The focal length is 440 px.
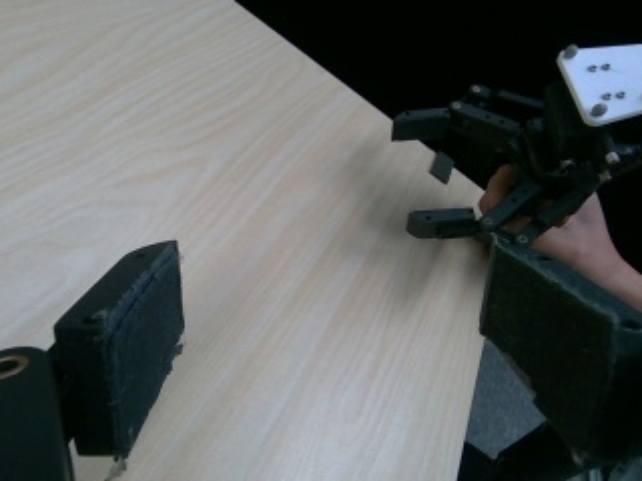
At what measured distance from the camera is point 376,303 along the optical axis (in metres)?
0.296

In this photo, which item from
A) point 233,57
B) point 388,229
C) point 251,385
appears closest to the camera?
point 251,385

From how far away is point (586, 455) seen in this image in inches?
2.82

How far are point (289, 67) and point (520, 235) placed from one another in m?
0.274

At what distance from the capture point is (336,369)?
0.249 m

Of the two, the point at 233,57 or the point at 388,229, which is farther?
the point at 233,57

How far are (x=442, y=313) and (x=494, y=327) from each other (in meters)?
0.237

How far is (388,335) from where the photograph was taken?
284 millimetres

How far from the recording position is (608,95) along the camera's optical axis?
26.5 cm

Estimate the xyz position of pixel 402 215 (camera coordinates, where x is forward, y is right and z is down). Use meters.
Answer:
(0.371, 0.068, -0.021)

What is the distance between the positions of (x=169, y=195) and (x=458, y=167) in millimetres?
330

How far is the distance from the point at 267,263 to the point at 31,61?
208 mm

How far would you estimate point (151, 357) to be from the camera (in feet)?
0.253

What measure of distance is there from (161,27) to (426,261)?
11.90 inches

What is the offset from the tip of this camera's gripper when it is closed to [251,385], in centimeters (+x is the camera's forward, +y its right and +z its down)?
(10.6, -3.9, 6.7)

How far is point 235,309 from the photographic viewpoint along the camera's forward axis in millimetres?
240

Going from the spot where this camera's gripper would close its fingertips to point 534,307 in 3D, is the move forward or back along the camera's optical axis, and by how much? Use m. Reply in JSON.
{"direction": "back", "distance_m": 0.030}

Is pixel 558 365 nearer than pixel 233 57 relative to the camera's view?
Yes

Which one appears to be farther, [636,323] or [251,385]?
[251,385]

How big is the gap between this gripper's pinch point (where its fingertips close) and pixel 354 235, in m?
0.214

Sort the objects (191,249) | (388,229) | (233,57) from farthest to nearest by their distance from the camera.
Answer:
(233,57) > (388,229) > (191,249)

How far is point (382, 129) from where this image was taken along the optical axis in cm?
44.3

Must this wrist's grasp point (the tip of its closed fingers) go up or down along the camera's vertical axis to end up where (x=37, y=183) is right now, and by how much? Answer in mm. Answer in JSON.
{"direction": "up", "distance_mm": 38}

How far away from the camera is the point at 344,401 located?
0.785 feet

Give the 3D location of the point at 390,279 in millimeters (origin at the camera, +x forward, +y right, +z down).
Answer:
(316, 49, 28)

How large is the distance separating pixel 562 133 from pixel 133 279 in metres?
0.283

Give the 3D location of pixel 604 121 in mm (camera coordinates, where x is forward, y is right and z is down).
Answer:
(256, 161, -68)
